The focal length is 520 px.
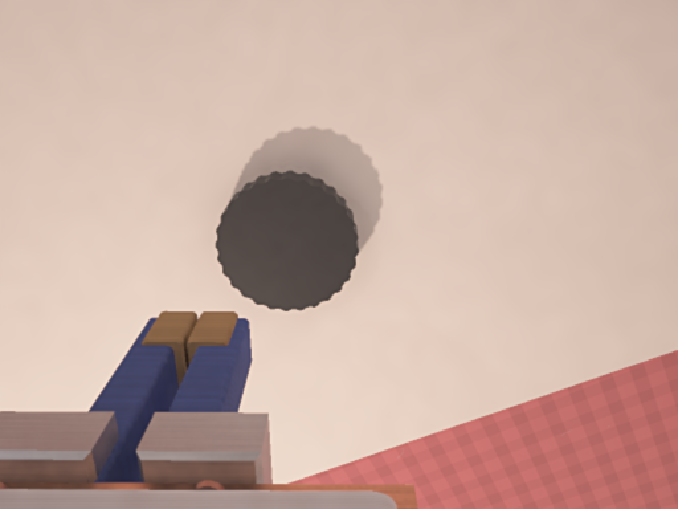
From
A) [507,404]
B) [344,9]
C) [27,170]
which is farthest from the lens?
[507,404]

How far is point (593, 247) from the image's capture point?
20.9 cm

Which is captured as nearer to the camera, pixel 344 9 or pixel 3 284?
pixel 344 9

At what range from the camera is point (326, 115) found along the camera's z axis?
0.189 meters

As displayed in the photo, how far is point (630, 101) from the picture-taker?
0.187 meters

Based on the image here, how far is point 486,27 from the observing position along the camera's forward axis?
0.583ft

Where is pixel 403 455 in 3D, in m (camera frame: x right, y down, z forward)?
(0.031, 0.097, 0.251)

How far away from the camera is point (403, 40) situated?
0.179 m

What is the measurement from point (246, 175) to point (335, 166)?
0.111 feet

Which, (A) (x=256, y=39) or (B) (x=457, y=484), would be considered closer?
(A) (x=256, y=39)

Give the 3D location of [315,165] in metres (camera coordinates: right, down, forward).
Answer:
(-0.009, -0.034, 0.195)

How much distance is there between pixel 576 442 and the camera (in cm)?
24.8

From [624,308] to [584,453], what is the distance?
0.080 meters

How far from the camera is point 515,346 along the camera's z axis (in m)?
0.227

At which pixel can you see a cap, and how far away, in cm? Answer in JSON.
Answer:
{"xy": [288, 241], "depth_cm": 19.5}

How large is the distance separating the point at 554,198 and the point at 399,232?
0.061 meters

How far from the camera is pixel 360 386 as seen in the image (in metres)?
0.234
